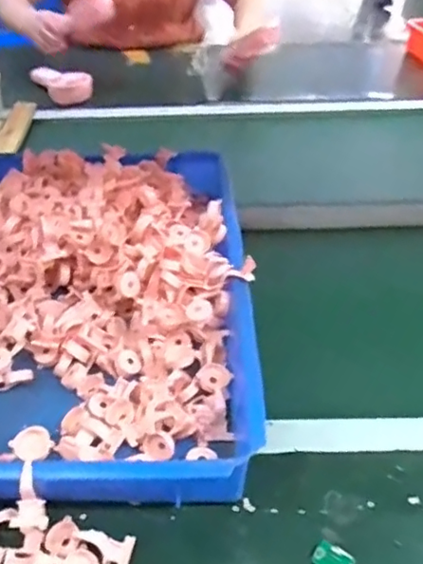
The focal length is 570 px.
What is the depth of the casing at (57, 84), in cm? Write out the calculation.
Endpoints: (29, 76), (93, 85)
True size ≈ 13.5 cm
Size in the image = sqrt((93 - 29)^2 + (85 - 76)^2) = 65 px
Distance = focal length * true size / size in the image = 570 * 13.5 / 65 = 118.4 cm
